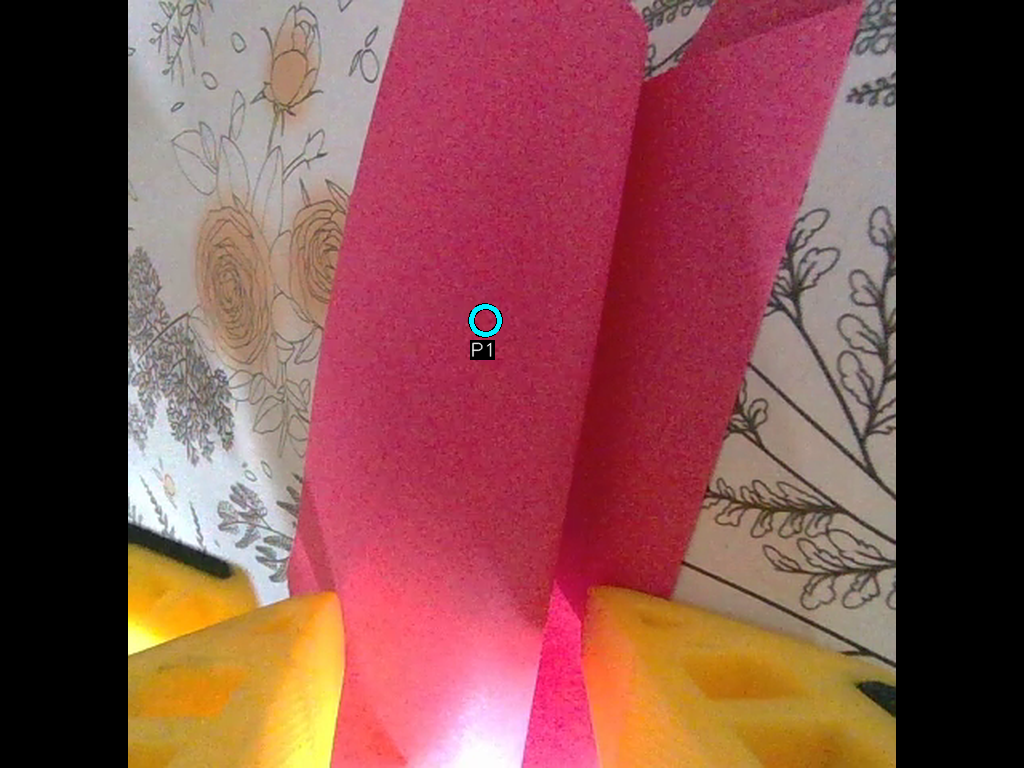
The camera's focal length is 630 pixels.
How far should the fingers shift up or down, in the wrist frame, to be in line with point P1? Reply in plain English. 4 centimeters up.
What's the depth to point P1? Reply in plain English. 9 centimeters from the camera.
